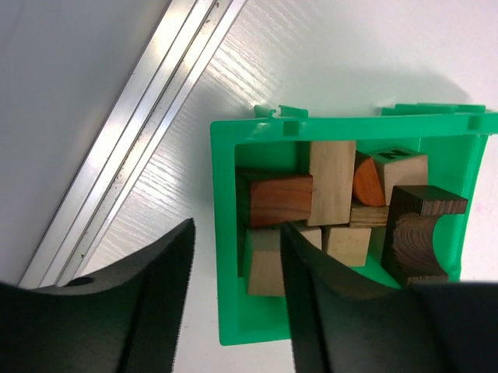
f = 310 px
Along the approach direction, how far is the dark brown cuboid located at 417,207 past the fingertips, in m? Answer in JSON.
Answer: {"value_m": 0.025}
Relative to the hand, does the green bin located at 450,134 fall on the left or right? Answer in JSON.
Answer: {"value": "right"}
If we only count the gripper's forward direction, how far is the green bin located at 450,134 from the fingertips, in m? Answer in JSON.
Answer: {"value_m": 0.032}
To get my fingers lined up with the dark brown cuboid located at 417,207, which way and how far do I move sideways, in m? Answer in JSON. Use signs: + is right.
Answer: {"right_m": 0.105}
